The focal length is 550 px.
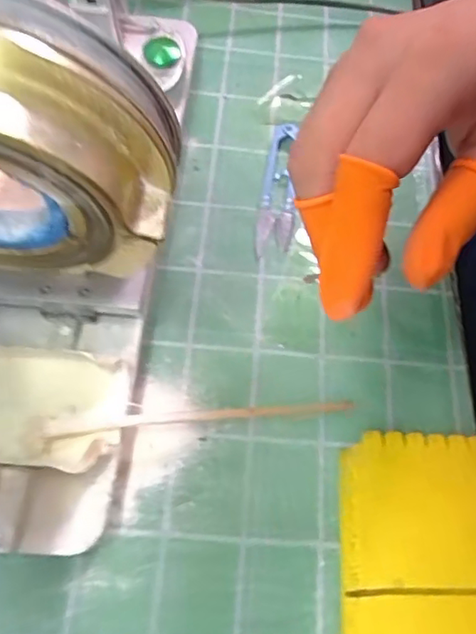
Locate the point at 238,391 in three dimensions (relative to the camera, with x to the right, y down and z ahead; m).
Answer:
(0.002, 0.037, 0.320)

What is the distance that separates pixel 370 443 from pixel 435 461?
3.5 cm

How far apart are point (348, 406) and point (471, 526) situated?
3.25 inches

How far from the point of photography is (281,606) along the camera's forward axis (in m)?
0.284

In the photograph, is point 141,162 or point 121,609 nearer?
point 141,162

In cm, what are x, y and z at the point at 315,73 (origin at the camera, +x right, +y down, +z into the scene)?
(6.1, -19.2, 40.0)

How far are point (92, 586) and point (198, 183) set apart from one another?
233mm

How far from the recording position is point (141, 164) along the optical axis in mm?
188

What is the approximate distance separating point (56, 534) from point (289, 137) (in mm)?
270

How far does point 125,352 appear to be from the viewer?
303 mm

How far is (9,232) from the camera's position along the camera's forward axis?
0.690 feet

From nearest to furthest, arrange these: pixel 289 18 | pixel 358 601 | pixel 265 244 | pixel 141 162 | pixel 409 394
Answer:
pixel 141 162 → pixel 358 601 → pixel 409 394 → pixel 265 244 → pixel 289 18

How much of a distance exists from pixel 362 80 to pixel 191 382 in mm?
194

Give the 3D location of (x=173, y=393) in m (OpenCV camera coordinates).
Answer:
(-0.033, 0.037, 0.317)

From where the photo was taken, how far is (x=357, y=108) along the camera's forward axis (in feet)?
0.591

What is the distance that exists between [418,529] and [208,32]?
372 millimetres

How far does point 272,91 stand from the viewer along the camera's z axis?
39.2 cm

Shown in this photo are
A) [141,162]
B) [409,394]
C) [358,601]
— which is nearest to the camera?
[141,162]

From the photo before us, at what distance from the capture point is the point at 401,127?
17.0cm

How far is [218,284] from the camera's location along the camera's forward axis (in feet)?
1.117

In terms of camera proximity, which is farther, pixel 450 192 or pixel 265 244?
pixel 265 244

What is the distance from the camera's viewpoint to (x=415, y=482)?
29.3 cm

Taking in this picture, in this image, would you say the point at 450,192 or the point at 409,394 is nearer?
the point at 450,192
